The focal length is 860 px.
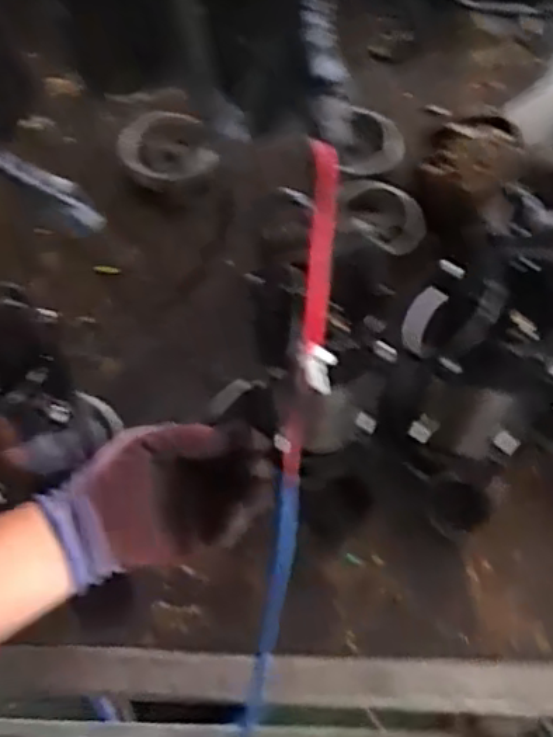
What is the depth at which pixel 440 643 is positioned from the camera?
743mm

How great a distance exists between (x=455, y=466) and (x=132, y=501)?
0.270m

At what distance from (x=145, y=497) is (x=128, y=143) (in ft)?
1.392

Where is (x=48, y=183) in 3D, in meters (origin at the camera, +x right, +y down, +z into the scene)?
(-0.111, -0.090, 0.412)

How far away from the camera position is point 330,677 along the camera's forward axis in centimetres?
71.0

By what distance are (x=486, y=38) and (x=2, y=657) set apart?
808 millimetres

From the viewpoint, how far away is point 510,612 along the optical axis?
0.732 metres

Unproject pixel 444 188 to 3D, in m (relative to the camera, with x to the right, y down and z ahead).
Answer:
(0.168, -0.180, 0.845)

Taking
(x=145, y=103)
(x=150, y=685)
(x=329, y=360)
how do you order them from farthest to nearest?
(x=145, y=103), (x=150, y=685), (x=329, y=360)

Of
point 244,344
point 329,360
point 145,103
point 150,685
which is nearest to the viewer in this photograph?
point 329,360

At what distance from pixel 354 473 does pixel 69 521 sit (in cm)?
22.7

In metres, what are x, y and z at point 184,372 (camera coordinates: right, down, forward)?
(-0.090, 0.003, 0.842)

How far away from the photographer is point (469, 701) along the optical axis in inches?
27.61

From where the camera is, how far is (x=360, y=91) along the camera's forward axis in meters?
1.019

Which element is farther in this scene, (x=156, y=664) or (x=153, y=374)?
(x=153, y=374)

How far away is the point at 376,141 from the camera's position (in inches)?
35.99

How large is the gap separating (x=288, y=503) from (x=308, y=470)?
0.417 ft

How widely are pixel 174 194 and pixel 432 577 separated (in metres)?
0.448

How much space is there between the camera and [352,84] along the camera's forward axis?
101.0 centimetres

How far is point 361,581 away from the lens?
76.6cm

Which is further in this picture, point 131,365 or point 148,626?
point 131,365

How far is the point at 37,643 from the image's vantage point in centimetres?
71.0
